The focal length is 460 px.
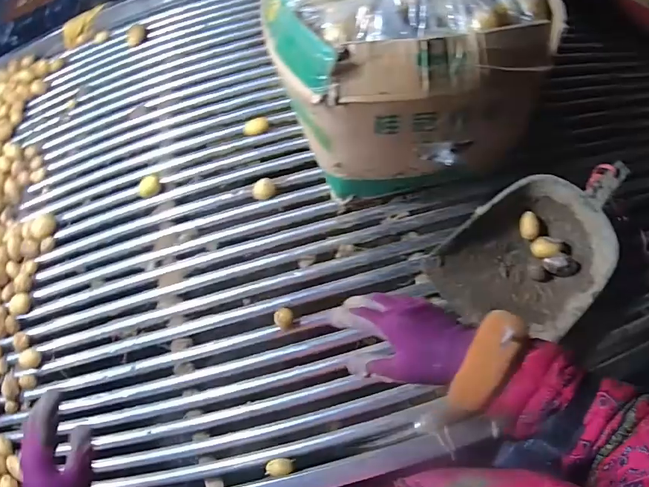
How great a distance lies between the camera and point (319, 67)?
0.449 metres

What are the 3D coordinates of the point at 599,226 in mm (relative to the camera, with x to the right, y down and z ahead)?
(358, -23, 522)

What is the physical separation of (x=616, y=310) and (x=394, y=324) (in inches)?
15.77

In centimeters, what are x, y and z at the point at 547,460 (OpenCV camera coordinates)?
(19.4, 20.3, 34.9)

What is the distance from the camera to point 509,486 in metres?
0.248

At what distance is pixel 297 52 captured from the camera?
1.529 feet

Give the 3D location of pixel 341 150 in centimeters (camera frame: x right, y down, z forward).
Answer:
(1.8, -11.0, 53.8)

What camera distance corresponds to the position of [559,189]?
1.791 ft

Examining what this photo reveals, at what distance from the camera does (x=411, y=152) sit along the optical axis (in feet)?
1.751

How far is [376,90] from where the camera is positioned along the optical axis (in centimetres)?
45.4

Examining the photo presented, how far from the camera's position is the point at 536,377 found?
0.346 metres

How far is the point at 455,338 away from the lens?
0.392 metres

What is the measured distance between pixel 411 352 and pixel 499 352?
0.266 ft

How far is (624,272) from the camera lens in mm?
575

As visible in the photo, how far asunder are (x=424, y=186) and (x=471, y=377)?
0.350 meters
